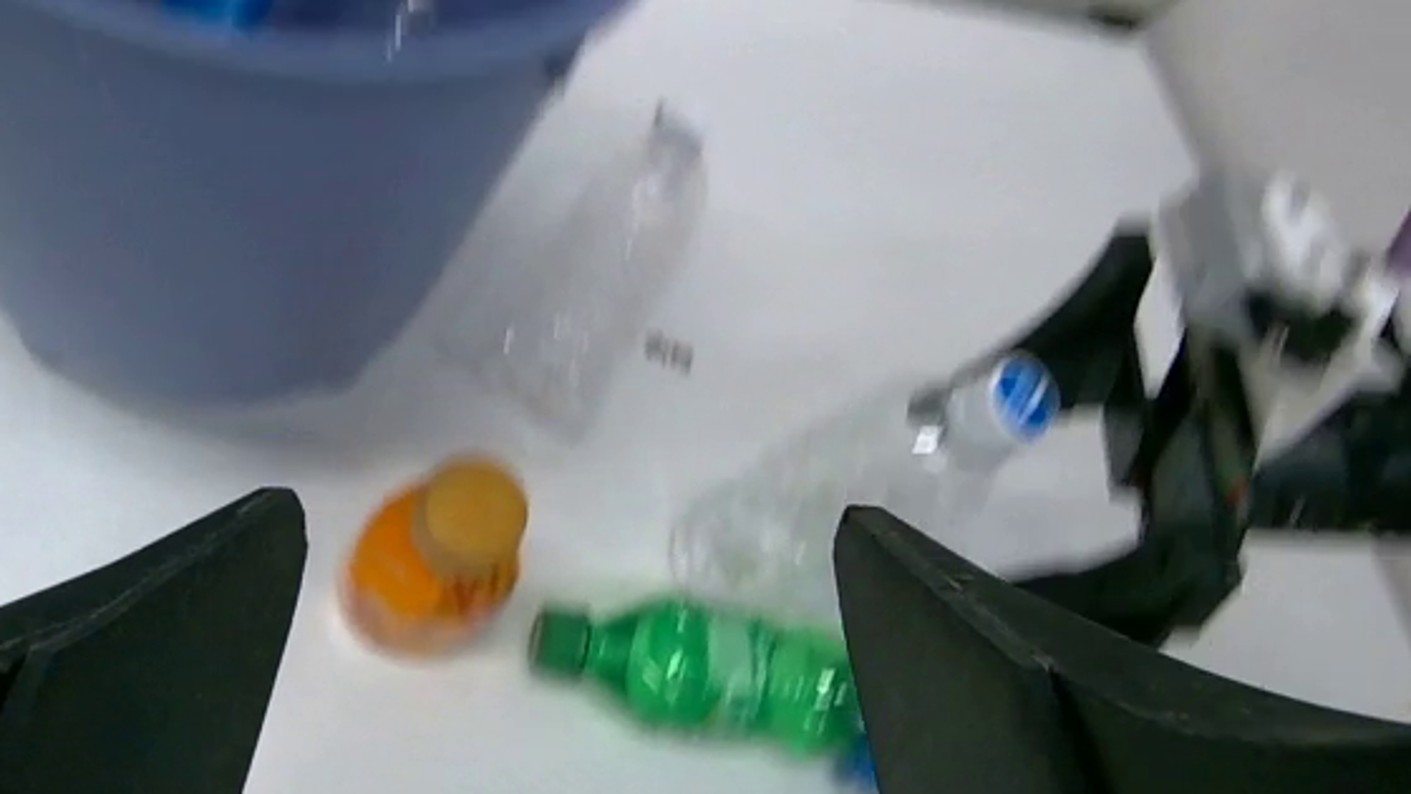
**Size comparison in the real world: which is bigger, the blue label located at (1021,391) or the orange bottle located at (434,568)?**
The orange bottle.

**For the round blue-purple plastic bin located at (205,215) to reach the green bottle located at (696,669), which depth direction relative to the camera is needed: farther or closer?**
Farther.

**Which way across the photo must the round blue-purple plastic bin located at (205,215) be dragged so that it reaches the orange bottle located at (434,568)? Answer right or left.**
Right.

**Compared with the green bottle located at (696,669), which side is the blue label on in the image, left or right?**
Right.

